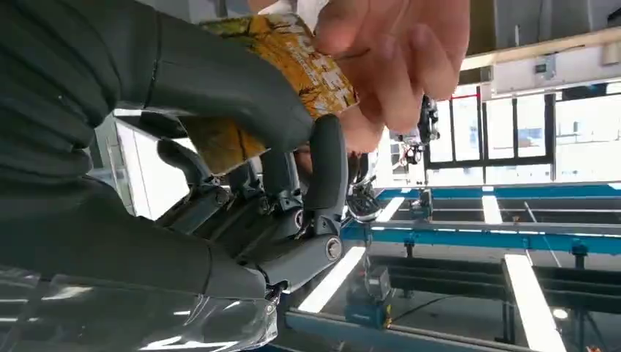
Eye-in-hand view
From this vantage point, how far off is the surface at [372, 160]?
Approximately 200.0 cm.
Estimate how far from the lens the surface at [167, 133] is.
Approximately 129.6 cm.
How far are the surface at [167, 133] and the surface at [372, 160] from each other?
Approximately 120.6 cm.
